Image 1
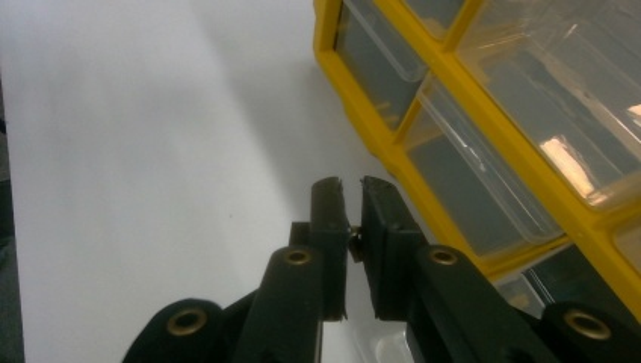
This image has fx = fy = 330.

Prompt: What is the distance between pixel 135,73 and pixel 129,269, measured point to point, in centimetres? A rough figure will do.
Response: 19 cm

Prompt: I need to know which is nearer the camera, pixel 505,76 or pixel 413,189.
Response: pixel 505,76

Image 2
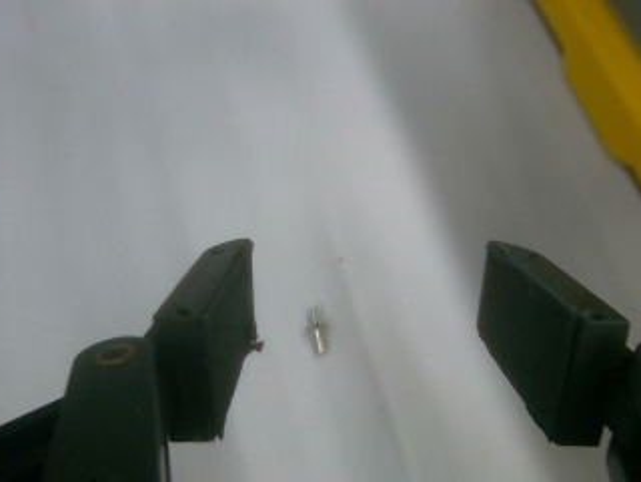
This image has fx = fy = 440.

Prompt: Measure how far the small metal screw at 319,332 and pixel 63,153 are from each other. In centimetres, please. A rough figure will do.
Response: 13 cm

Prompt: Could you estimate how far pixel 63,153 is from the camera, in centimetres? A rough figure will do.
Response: 19 cm

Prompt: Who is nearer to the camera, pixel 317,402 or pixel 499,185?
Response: pixel 317,402

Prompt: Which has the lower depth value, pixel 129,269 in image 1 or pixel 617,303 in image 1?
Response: pixel 617,303 in image 1

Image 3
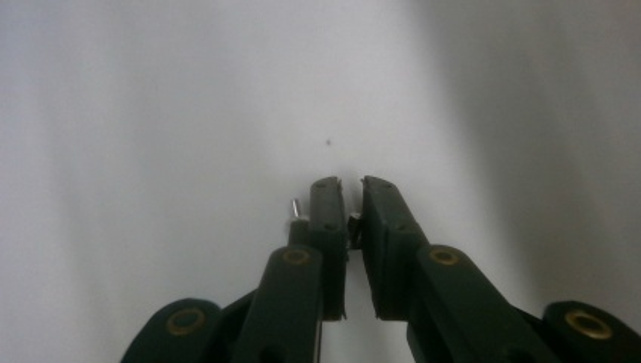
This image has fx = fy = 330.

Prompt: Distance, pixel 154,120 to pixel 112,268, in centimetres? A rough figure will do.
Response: 6 cm

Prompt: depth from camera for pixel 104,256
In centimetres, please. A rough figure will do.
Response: 12 cm

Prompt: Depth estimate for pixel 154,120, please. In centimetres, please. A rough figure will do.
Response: 12 cm

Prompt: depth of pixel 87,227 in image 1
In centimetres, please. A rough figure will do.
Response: 24 cm

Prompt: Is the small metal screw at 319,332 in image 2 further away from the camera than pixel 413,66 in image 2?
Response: no

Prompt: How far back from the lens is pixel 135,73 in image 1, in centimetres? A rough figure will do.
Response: 31 cm

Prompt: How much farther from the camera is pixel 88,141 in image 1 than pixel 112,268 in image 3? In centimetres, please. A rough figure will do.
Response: 15 cm

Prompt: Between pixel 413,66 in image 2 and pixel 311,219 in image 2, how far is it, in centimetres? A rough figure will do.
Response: 9 cm

